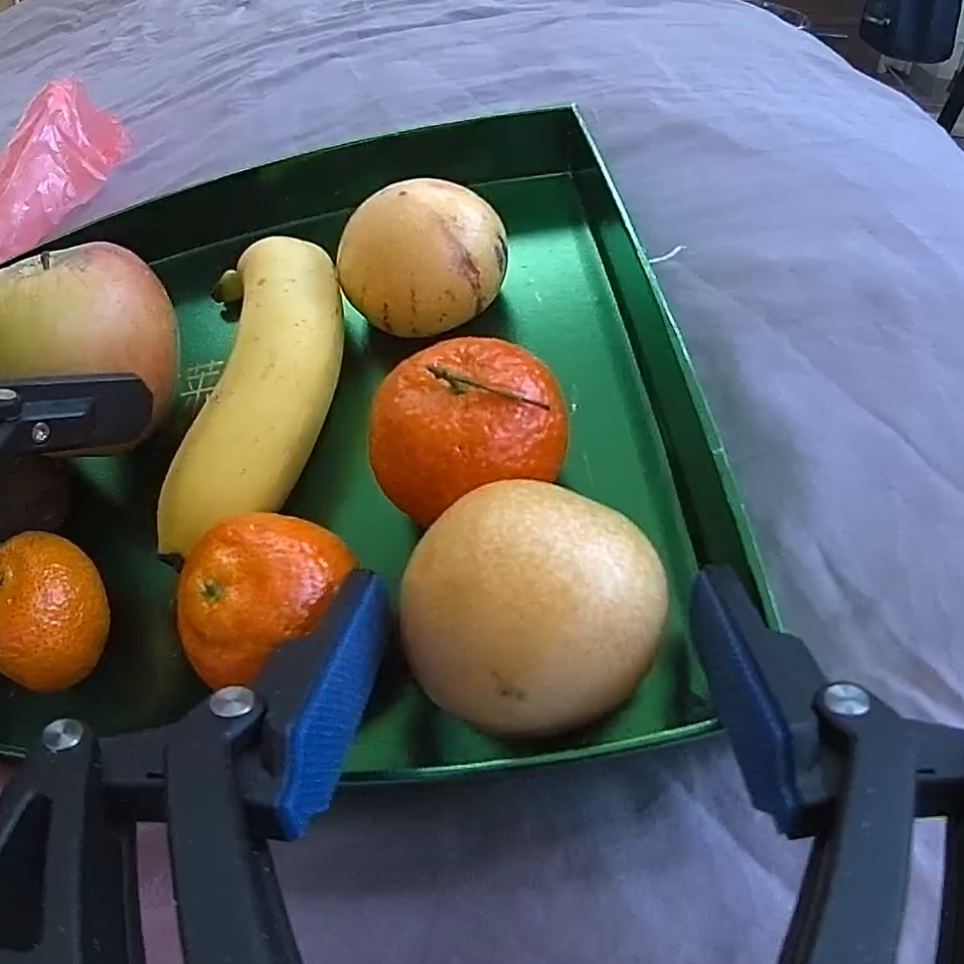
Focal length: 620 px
[request] If the banana shifted slightly right in the frame, would the horizontal distance between the banana and the yellow-orange grapefruit shrink?
[reply] Yes.
[request] Would a person facing the camera see the yellow-orange grapefruit to the right of the banana?
[reply] No.
[request] If a banner gradually covered the image from the top down, which of the pale melon-like fruit at (422,256) or the yellow-orange grapefruit would be hidden first?
[reply] The pale melon-like fruit.
[request] If a depth image from this camera shows near things brighter, would the yellow-orange grapefruit appear darker than the banana?
[reply] No.
[request] For a loop over y counting up from 0 in top-left-origin pixel coordinates, which is reached first, the yellow-orange grapefruit or the banana?
[reply] The banana.
